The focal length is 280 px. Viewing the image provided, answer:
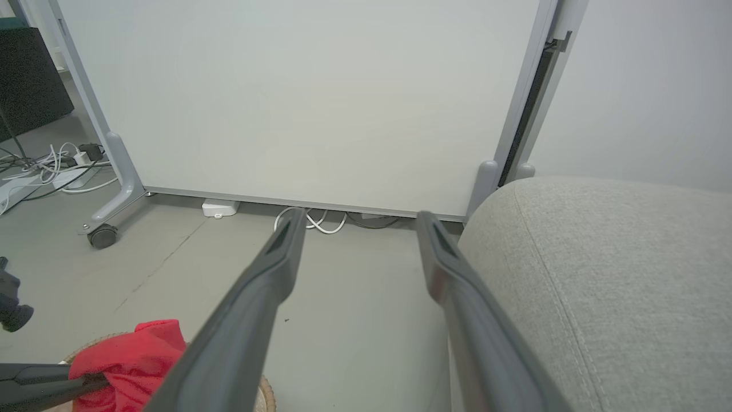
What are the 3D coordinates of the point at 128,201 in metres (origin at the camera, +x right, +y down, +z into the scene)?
(-0.665, -0.009, 0.772)

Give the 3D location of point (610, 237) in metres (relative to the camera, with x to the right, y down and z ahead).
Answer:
(0.225, 0.030, 0.247)

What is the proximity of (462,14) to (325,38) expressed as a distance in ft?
0.826

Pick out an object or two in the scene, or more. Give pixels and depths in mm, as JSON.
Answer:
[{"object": "seat", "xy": [607, 257], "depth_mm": 228}]

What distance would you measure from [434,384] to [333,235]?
0.427 metres

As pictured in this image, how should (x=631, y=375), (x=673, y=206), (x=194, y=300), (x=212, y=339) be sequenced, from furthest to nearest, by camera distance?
(x=194, y=300), (x=673, y=206), (x=631, y=375), (x=212, y=339)

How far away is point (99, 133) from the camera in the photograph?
0.723 m

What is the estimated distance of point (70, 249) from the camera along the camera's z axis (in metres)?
0.700

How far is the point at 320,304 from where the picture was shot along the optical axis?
1.951 ft

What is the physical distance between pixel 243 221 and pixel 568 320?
31.25 inches

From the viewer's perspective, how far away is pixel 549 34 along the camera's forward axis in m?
0.488

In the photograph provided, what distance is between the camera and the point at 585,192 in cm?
31.7

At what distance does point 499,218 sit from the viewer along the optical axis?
33.9 centimetres

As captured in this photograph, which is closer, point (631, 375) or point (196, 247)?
point (631, 375)

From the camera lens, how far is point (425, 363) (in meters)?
0.502

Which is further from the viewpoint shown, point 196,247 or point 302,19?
point 196,247

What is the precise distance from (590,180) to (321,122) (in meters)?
0.501

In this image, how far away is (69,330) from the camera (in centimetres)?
52.2
